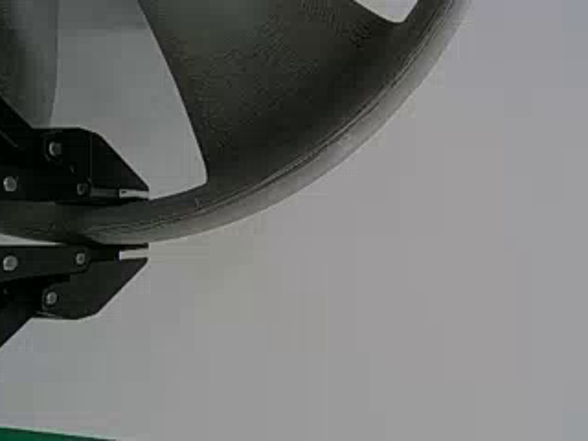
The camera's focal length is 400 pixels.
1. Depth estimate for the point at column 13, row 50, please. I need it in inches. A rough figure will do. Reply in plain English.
Looks like 6 inches.
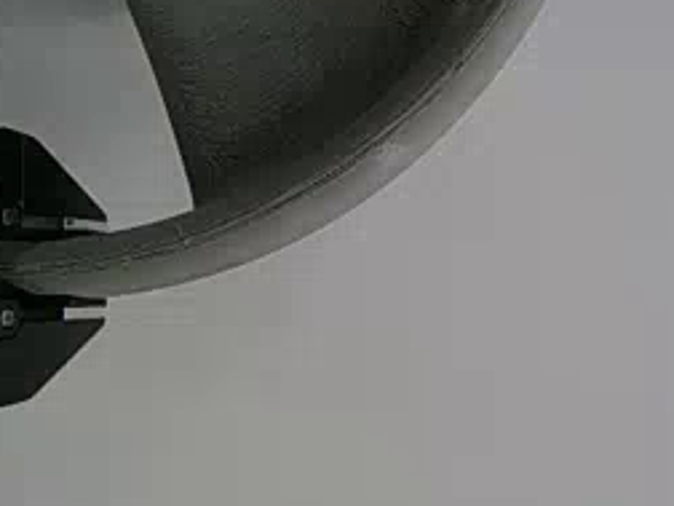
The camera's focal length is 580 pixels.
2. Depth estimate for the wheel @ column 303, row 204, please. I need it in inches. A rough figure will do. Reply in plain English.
Looks like 5 inches.
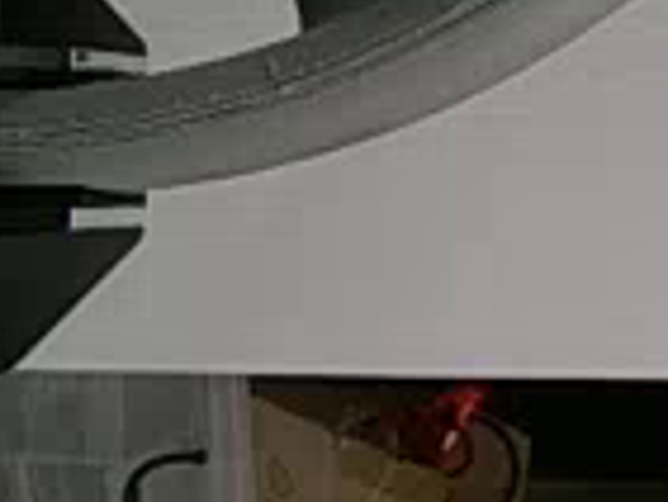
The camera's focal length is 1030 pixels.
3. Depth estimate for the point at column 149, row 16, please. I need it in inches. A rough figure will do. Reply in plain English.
Looks like 21 inches.
